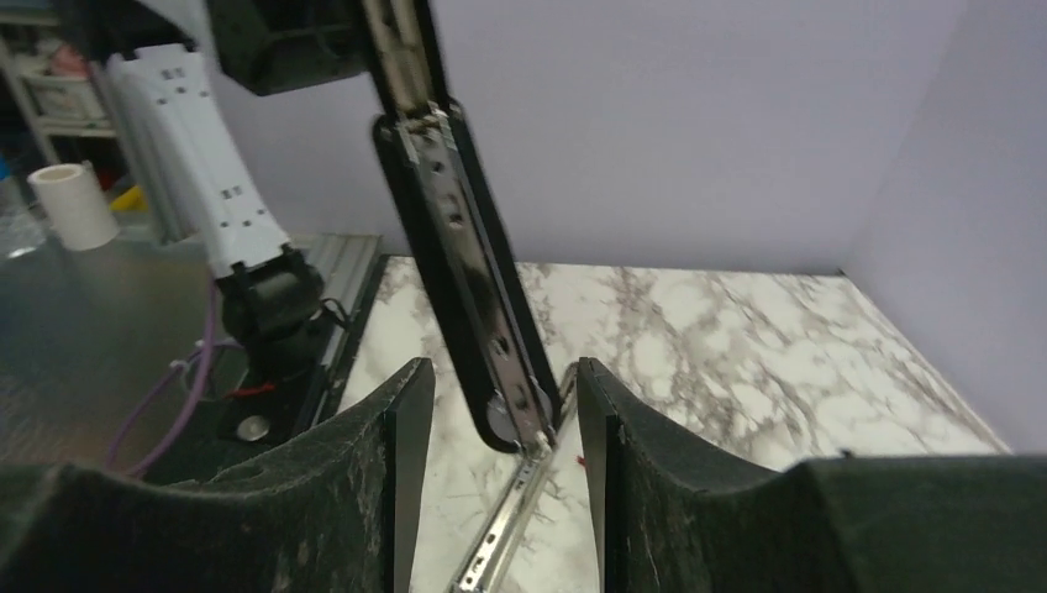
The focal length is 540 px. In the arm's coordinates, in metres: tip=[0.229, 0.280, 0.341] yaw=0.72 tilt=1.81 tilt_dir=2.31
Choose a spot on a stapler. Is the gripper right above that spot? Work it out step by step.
Stapler: at (475, 272)
Spot straight below the gripper: below the picture
Gap right in the picture ≈ -0.012 m
Gap up in the picture ≈ 0.044 m
Picture right, in the arm's axes = (cos(yaw), sin(yaw)) = (cos(0.72), sin(0.72)) = (0.752, 0.659)
Picture up, in the arm's axes = (-sin(yaw), cos(yaw)) = (-0.659, 0.752)
Move = gap right * picture right + gap up * picture up = -0.012 * (0.752, 0.659) + 0.044 * (-0.659, 0.752) = (-0.038, 0.025) m
Target = tip + move = (0.229, 0.280) + (-0.038, 0.025) = (0.191, 0.305) m
Distance to move = sqrt((-0.038)^2 + 0.025^2) = 0.045 m
Lined up (within 0.02 m)? 0.045 >= 0.02, so no
